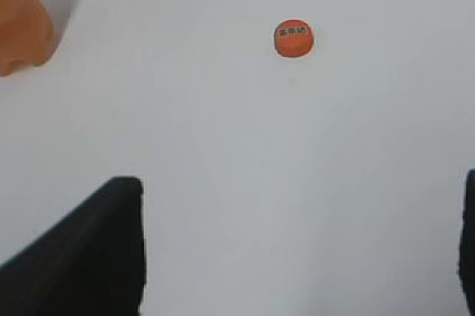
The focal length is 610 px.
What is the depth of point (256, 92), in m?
0.440
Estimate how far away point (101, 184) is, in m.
0.401
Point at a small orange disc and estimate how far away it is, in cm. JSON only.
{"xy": [293, 36], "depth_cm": 45.1}
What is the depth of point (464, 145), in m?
0.408
